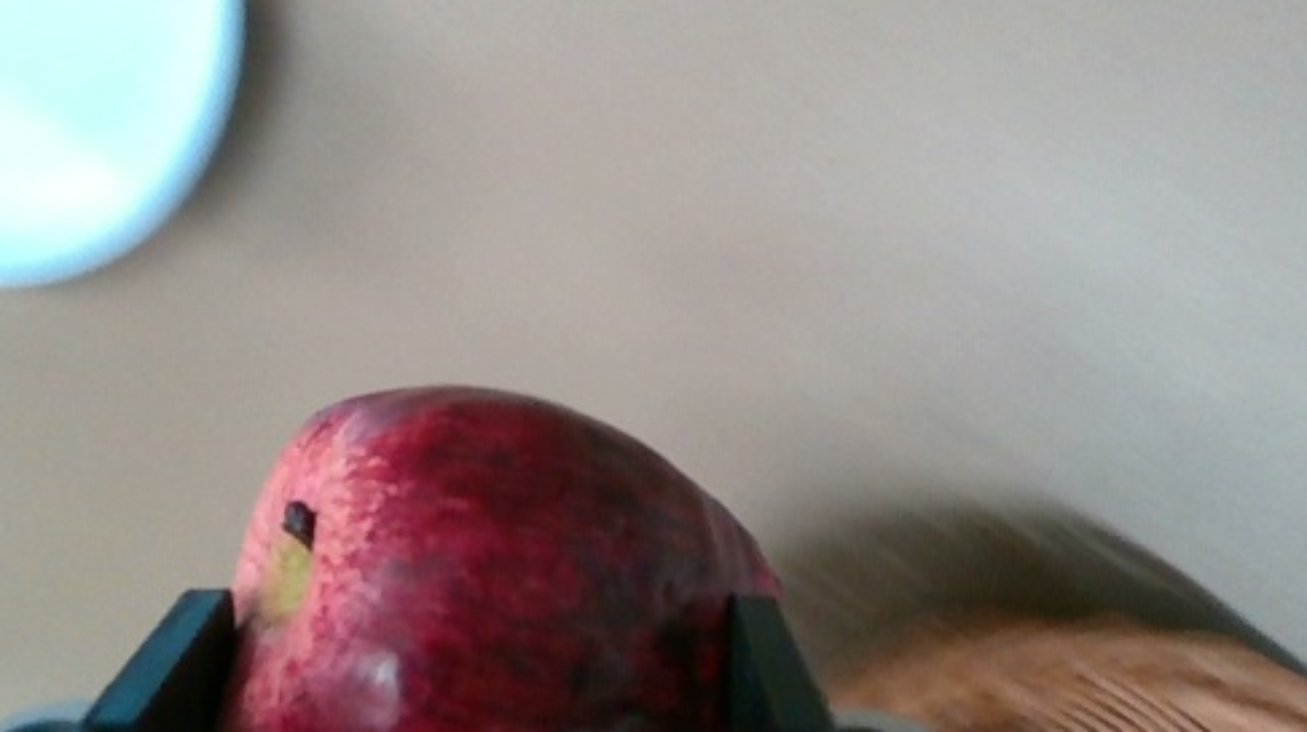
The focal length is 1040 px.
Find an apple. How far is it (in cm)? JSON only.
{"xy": [473, 709], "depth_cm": 12.5}
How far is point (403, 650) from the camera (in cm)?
12.6
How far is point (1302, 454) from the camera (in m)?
0.35
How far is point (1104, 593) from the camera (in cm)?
36.6
